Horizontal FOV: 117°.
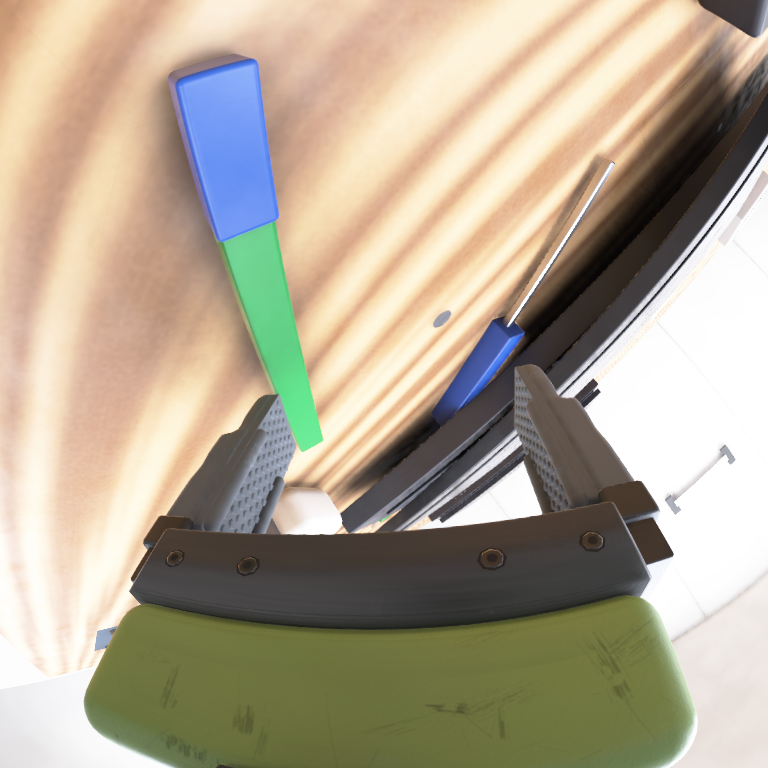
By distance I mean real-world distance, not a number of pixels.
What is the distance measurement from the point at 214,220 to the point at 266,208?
0.015m

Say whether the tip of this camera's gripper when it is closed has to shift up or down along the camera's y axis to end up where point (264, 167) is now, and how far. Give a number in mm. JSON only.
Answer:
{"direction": "up", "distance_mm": 68}

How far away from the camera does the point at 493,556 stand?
0.182 feet

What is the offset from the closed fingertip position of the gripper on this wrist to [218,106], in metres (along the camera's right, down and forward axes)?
(-0.044, -0.074, -0.089)

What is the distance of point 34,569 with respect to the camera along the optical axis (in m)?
0.177

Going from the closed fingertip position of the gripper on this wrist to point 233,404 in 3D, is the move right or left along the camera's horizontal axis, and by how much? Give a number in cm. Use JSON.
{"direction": "left", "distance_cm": 8.7}

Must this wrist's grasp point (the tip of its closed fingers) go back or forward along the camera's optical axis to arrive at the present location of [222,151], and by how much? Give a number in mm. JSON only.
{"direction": "back", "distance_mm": 79}

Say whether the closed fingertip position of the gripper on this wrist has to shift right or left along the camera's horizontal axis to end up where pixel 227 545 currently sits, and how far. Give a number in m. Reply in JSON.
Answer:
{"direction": "left", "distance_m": 0.037}

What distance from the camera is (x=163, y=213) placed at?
0.309 feet

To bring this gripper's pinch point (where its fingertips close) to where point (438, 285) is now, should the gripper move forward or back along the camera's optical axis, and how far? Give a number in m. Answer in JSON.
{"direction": "forward", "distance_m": 0.065}

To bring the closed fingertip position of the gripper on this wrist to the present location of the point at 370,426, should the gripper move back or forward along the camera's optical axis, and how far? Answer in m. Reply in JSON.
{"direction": "forward", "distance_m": 0.181}

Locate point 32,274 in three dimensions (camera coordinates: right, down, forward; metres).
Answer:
(-0.107, -0.033, 0.076)

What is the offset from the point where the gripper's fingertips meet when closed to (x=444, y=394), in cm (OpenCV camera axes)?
(5.5, 0.0, 22.6)

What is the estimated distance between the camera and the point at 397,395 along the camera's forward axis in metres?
0.314

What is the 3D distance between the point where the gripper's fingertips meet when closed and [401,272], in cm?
7.7

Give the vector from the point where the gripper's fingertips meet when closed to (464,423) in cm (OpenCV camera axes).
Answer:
(7.3, 2.8, 20.8)

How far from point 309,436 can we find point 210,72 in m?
0.204

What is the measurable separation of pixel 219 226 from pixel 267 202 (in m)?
0.015

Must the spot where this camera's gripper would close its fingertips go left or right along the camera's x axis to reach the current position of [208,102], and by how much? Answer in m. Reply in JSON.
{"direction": "left", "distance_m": 0.045}

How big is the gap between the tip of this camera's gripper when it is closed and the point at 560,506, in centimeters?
7.7
